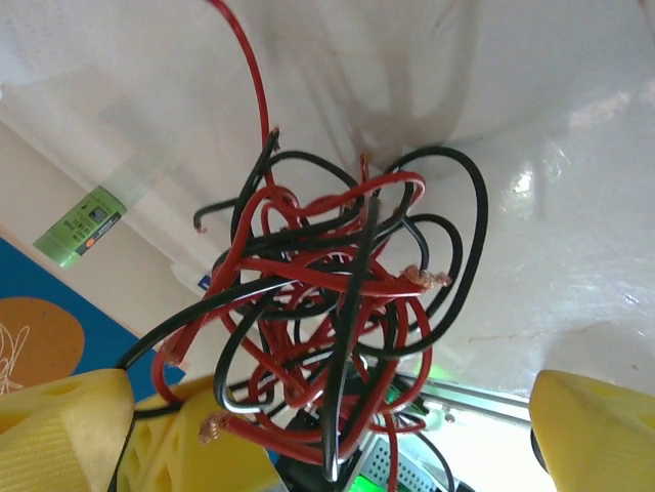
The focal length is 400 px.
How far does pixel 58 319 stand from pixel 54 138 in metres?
0.311

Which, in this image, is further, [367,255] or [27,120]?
[27,120]

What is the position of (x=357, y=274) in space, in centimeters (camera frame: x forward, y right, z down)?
(8.9, 0.7, 0.6)

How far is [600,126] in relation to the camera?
102 mm

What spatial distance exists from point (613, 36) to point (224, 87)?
0.151 metres

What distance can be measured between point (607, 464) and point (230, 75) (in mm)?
180

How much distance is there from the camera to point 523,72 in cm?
10.3

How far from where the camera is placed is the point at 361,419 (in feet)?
0.366

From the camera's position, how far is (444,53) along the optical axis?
4.38 inches

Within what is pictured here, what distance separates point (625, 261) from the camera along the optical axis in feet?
0.429

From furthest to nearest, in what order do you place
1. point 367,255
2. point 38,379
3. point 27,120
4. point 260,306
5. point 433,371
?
point 38,379, point 27,120, point 433,371, point 260,306, point 367,255

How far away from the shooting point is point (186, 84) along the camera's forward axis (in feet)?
0.669

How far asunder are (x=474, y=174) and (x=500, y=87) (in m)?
0.030

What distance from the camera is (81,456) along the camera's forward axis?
0.077 metres

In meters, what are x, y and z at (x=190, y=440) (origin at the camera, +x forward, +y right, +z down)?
(0.120, -0.041, 0.058)

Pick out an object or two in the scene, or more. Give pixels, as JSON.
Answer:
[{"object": "cables", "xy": [328, 297]}]

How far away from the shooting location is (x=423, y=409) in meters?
0.429

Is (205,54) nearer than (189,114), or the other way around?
(205,54)
